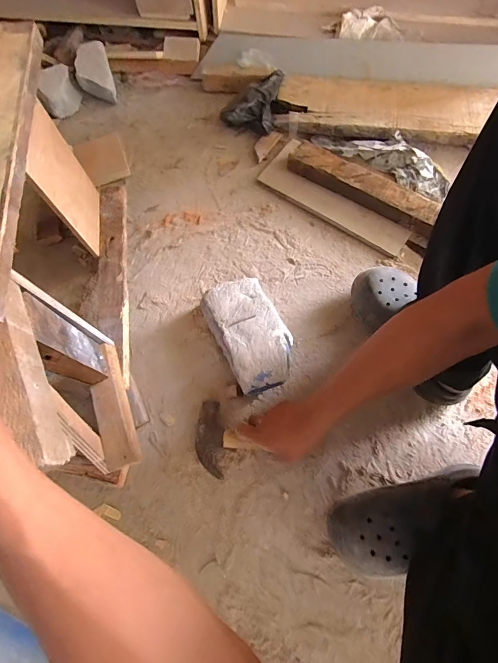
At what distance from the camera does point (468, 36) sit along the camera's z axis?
2.866 ft

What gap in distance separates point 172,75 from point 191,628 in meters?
1.133

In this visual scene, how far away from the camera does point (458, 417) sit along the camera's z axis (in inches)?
23.19

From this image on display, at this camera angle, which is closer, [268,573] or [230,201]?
[268,573]

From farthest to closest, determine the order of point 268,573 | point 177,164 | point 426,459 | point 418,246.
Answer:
point 177,164 → point 418,246 → point 426,459 → point 268,573

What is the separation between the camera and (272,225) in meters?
0.745

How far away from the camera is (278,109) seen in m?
0.828

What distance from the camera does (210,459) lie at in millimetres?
553

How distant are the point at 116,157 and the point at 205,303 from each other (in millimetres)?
468

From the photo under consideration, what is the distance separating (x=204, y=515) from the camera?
0.548 meters

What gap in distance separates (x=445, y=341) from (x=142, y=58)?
1052mm

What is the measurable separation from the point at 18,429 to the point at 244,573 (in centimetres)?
42.1

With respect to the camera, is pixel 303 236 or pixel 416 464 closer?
pixel 416 464

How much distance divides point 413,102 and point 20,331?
3.136ft

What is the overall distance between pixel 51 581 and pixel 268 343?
43.0 centimetres

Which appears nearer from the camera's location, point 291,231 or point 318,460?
point 318,460

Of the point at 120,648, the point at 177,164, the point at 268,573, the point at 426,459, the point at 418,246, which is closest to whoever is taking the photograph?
the point at 120,648

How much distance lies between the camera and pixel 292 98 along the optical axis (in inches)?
33.69

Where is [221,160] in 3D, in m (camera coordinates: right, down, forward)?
(-0.065, -0.410, 0.809)

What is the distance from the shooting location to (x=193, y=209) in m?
0.757

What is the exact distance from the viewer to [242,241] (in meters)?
0.731

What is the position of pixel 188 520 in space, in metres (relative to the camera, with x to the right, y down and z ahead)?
(-0.097, 0.306, 0.549)

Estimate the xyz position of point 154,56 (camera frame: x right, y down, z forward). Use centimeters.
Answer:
(-24.9, -72.8, 89.4)
